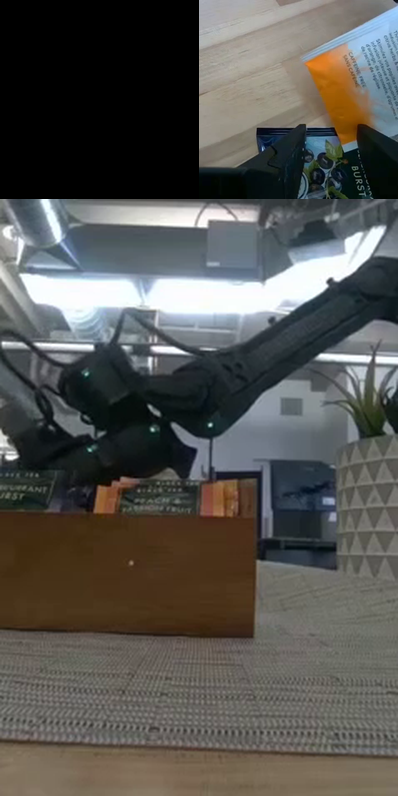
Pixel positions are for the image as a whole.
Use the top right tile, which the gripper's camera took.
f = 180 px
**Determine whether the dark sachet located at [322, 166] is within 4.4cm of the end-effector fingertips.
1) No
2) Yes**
2)

